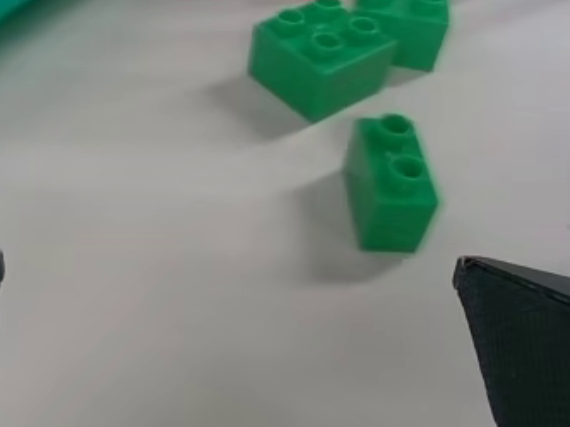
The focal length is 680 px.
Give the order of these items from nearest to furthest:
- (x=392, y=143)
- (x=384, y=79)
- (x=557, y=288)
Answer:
1. (x=557, y=288)
2. (x=392, y=143)
3. (x=384, y=79)

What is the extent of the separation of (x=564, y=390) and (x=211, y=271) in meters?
0.101

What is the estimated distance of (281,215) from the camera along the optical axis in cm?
18.5

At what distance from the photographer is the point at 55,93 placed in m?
0.208

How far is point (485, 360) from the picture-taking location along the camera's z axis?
10.1 cm

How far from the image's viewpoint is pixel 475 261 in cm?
10.7

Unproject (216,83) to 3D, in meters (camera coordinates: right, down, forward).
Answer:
(-0.023, -0.043, 0.222)

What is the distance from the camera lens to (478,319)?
0.104 meters

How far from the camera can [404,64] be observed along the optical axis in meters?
0.237

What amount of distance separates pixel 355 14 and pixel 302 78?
0.034m

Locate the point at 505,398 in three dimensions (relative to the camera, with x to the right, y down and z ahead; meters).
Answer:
(0.029, 0.025, 0.093)

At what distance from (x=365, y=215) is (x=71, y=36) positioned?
0.125 m

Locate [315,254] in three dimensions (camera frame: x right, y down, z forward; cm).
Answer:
(0.7, 1.1, 17.6)

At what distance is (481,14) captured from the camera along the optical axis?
0.866ft

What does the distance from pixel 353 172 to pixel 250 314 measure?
0.173 feet

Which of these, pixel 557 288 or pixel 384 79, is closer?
pixel 557 288

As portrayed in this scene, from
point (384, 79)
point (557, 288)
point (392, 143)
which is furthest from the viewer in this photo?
point (384, 79)

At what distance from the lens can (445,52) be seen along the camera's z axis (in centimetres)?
24.6

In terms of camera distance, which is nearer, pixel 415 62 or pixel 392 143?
pixel 392 143

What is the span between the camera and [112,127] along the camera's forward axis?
20.1 centimetres

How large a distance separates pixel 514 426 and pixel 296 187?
11.2 centimetres

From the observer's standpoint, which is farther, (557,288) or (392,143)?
(392,143)

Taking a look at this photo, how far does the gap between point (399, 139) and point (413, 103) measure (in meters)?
0.051
